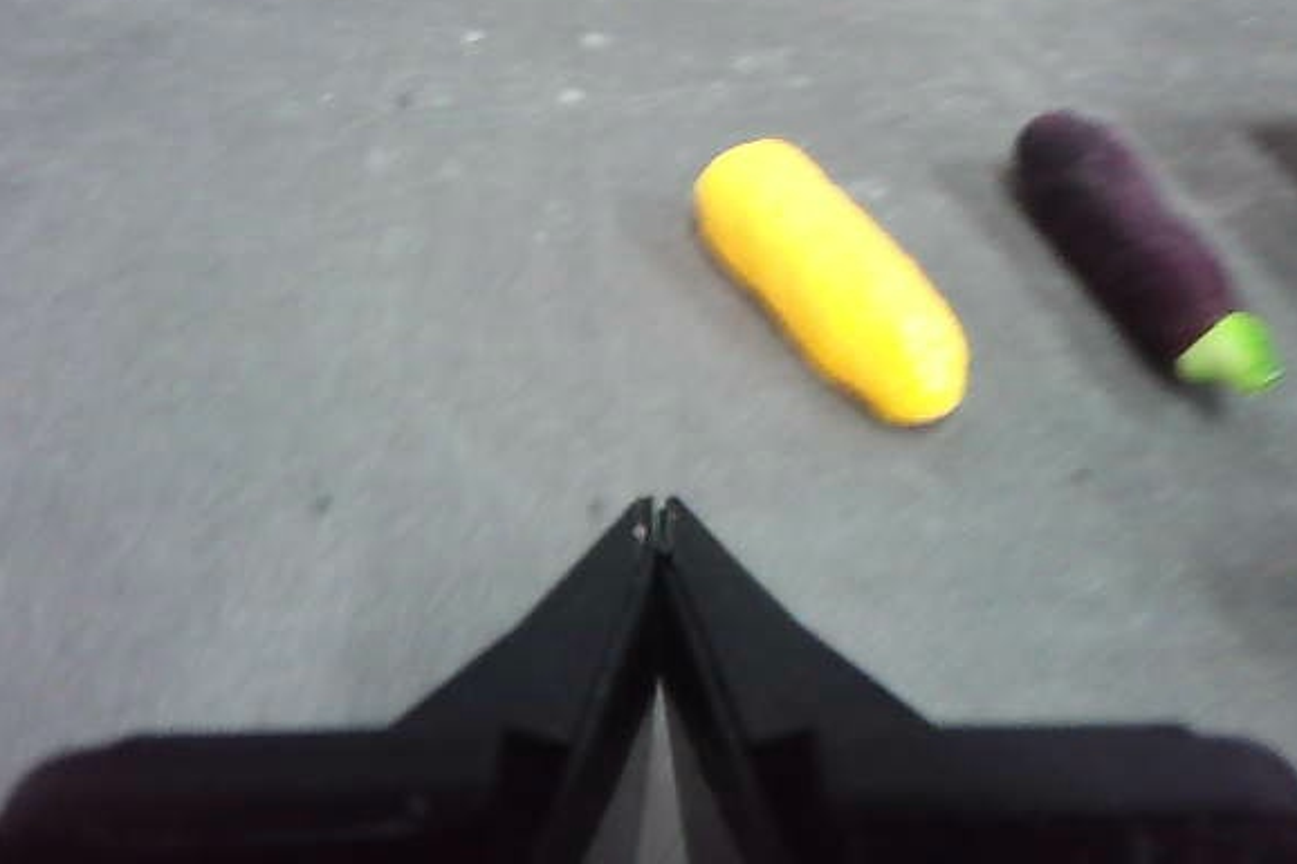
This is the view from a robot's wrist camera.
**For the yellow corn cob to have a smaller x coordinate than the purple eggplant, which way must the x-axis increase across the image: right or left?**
Right

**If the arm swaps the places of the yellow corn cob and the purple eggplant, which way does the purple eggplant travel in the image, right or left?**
Left

